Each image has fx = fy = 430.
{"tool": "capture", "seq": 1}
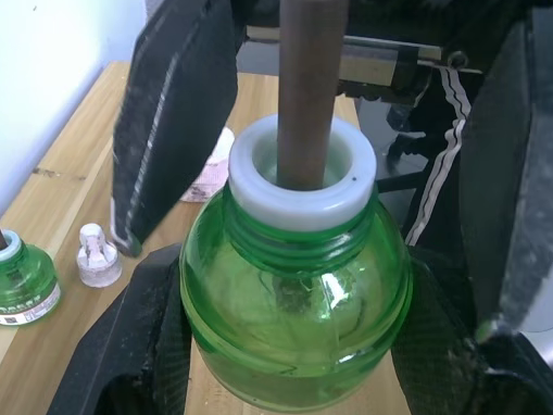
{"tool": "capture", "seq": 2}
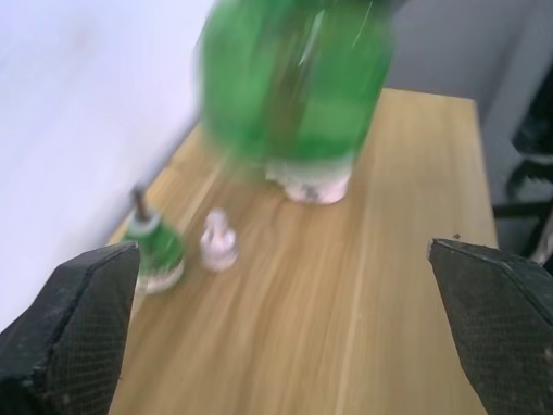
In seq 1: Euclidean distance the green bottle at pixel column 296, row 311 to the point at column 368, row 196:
2.0cm
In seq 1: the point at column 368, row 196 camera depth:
6.2cm
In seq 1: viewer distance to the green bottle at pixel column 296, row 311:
6.4cm
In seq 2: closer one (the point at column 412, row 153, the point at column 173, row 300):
The point at column 173, row 300
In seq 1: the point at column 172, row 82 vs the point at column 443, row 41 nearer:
The point at column 172, row 82
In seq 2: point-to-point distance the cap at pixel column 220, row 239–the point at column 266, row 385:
10.5cm
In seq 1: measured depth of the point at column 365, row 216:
6.5cm
